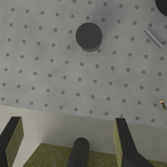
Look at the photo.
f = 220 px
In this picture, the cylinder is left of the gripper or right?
right

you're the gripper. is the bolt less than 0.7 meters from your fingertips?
yes

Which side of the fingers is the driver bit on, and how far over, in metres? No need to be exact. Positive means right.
0.14

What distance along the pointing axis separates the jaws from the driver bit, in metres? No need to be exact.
0.30

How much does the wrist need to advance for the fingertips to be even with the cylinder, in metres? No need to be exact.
0.26

